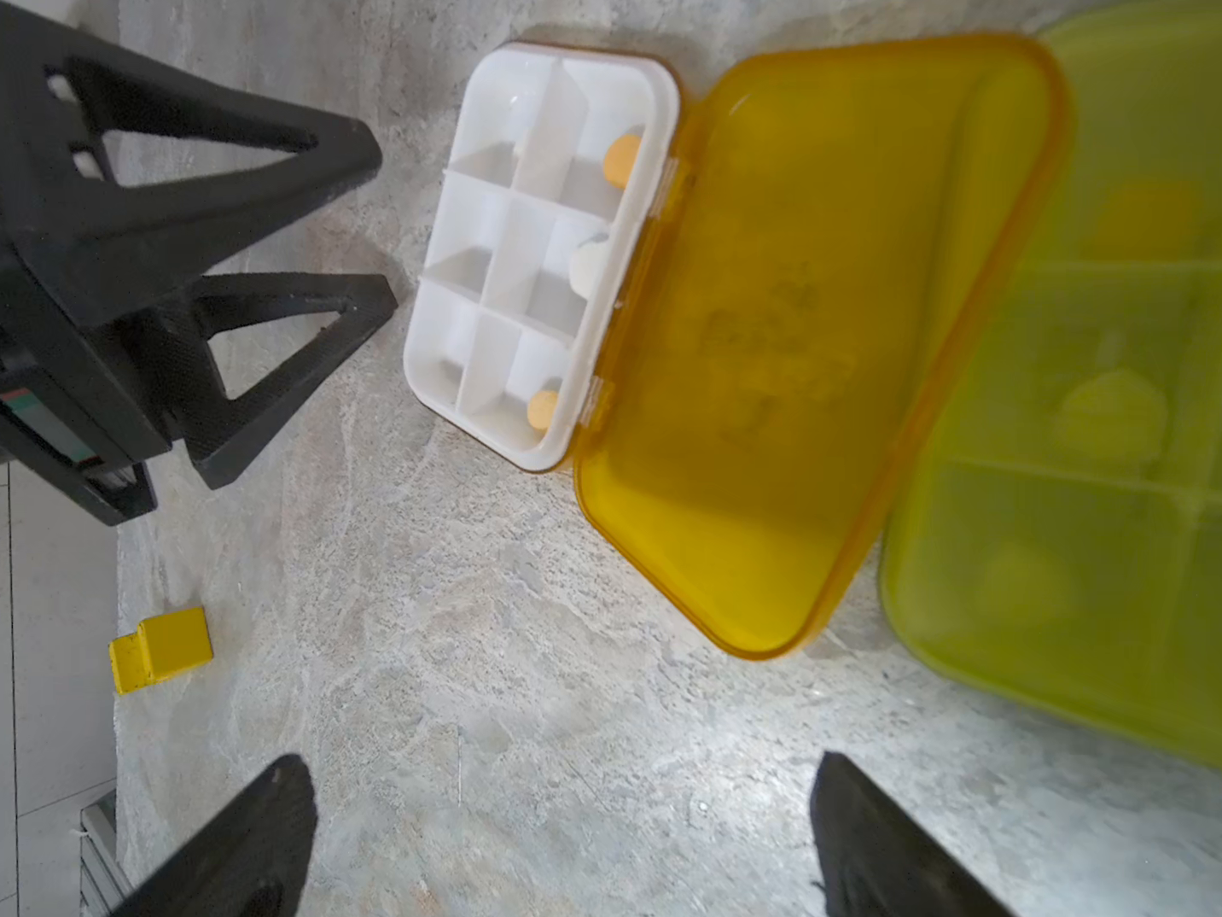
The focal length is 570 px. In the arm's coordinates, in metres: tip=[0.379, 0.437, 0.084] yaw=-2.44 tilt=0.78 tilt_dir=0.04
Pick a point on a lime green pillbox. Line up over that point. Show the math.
Lime green pillbox: pixel (1177, 395)
Spot straight below the gripper: (711, 663)
Error right in the image ~ 0.077 m
Error up in the image ~ 0.059 m
Image right, in the arm's axes = (cos(yaw), sin(yaw)) = (cos(-2.44), sin(-2.44)) = (-0.764, -0.645)
Image up, in the arm's axes = (-sin(yaw), cos(yaw)) = (0.645, -0.764)
Move = error right * image right + error up * image up = 0.077 * (-0.764, -0.645) + 0.059 * (0.645, -0.764) = (-0.021, -0.095) m
Goal = tip + move = (0.379, 0.437) + (-0.021, -0.095) = (0.358, 0.342) m
Length of the move = sqrt((-0.021)**2 + (-0.095)**2) = 0.097 m
Lined up before the move (within 0.02 m)? 0.097 >= 0.02, so no
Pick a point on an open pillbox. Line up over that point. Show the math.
Open pillbox: pixel (539, 264)
Spot straight below the gripper: (711, 663)
Error right in the image ~ -0.051 m
Error up in the image ~ 0.101 m
Image right, in the arm's axes = (cos(yaw), sin(yaw)) = (cos(-2.44), sin(-2.44)) = (-0.764, -0.645)
Image up, in the arm's axes = (-sin(yaw), cos(yaw)) = (0.645, -0.764)
Move = error right * image right + error up * image up = -0.051 * (-0.764, -0.645) + 0.101 * (0.645, -0.764) = (0.104, -0.044) m
Goal = tip + move = (0.379, 0.437) + (0.104, -0.044) = (0.483, 0.393) m
Length of the move = sqrt(0.104**2 + (-0.044)**2) = 0.113 m
Lined up before the move (within 0.02 m)? 0.113 >= 0.02, so no
